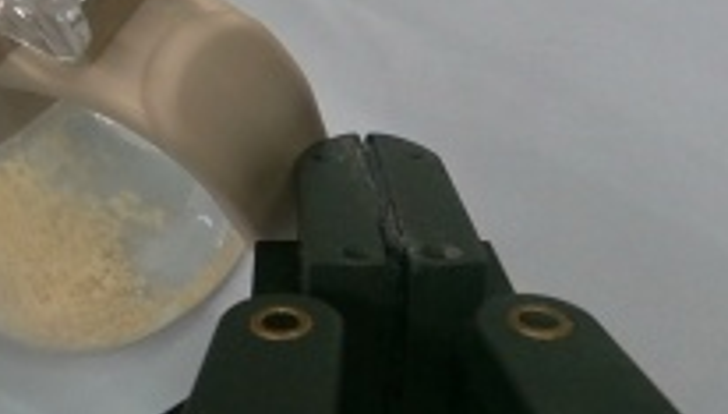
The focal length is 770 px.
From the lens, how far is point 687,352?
0.490ft

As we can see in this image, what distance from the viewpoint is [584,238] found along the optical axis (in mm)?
161

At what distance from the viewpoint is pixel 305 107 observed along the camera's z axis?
0.082 m

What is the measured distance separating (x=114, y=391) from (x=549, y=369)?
116 millimetres

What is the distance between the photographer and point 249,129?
0.246 feet

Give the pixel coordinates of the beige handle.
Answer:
[217,86]

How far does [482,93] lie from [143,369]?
9.6 centimetres

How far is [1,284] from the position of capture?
0.544 feet

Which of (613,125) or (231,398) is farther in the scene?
(613,125)

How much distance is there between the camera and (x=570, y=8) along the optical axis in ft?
0.606

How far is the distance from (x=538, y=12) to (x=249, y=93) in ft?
0.423

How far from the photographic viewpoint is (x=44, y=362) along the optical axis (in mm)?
161

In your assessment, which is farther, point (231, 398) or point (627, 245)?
point (627, 245)

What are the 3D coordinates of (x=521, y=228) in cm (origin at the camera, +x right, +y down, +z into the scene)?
(3.2, 0.4, 16.3)

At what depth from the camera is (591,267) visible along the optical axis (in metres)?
0.158

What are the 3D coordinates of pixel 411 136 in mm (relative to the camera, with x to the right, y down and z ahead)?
(11, -16, 175)

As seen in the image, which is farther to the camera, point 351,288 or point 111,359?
point 111,359
